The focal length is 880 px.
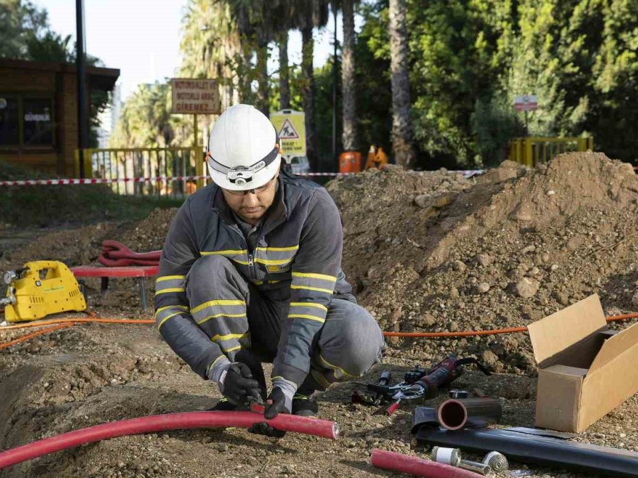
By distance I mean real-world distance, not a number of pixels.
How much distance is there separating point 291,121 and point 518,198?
610 centimetres

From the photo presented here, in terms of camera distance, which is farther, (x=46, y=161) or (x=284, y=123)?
(x=46, y=161)

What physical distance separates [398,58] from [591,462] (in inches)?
799

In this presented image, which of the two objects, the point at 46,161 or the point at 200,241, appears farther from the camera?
the point at 46,161

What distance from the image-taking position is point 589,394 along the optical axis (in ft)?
12.4

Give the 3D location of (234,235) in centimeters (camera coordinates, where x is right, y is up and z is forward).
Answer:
(-36, 2, 373)

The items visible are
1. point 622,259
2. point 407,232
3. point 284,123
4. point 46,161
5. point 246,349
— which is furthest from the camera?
point 46,161

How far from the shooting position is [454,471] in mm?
3173

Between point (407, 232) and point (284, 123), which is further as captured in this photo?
point (284, 123)

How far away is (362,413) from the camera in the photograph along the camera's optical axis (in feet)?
13.8

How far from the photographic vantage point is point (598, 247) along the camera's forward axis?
655 centimetres

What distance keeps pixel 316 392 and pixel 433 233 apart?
3.07m

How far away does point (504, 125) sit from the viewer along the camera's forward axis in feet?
85.5

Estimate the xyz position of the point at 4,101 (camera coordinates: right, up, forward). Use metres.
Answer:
(-7.48, 3.27, 21.07)

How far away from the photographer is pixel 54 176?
19.1m

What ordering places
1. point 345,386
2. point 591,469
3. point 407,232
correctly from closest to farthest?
point 591,469 < point 345,386 < point 407,232

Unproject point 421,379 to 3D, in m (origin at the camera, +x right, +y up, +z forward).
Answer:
(0.53, -0.73, 4.53)

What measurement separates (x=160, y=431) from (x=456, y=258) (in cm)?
356

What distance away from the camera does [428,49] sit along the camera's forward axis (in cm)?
2903

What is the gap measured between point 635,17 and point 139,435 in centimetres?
2488

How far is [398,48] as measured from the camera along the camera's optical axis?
2262 cm

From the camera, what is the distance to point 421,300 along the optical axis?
649cm

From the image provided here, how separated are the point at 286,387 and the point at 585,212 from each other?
4196 mm
